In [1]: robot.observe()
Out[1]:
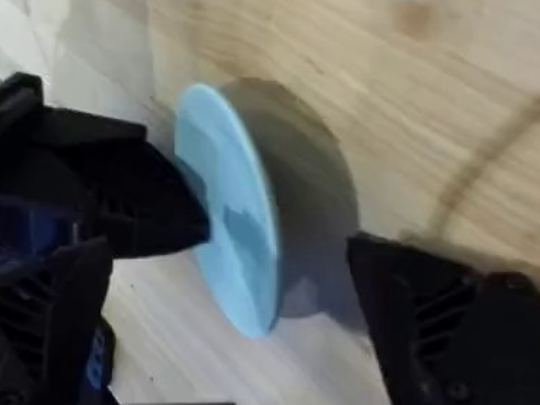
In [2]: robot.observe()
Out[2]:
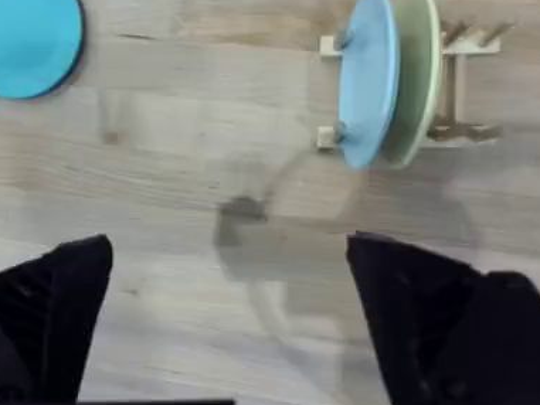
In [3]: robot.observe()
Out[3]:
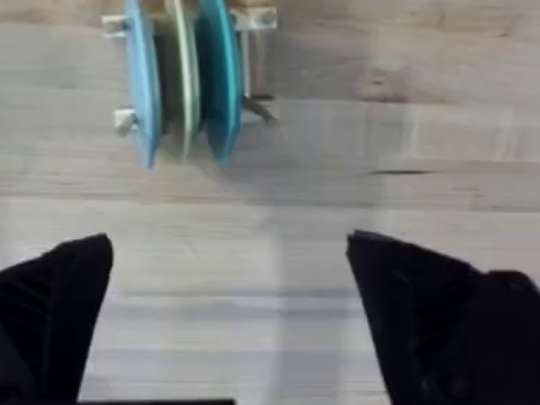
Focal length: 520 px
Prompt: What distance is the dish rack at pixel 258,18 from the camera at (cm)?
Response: about 38.1 cm

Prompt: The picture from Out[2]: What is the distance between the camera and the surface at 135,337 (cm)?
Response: about 43.1 cm

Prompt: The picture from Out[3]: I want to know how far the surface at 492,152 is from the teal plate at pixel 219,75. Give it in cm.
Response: about 26.1 cm

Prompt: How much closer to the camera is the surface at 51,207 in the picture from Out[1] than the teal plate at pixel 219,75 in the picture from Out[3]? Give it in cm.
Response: 10.4 cm

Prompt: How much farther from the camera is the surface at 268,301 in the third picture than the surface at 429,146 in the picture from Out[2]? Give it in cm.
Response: 8.3 cm

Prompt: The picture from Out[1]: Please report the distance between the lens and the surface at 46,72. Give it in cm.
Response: about 38.2 cm

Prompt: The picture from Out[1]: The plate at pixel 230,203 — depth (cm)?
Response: about 23.5 cm

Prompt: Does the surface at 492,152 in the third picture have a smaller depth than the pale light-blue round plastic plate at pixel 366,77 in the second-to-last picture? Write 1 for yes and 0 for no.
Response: 0

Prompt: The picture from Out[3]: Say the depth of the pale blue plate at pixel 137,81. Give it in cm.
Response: about 29.9 cm

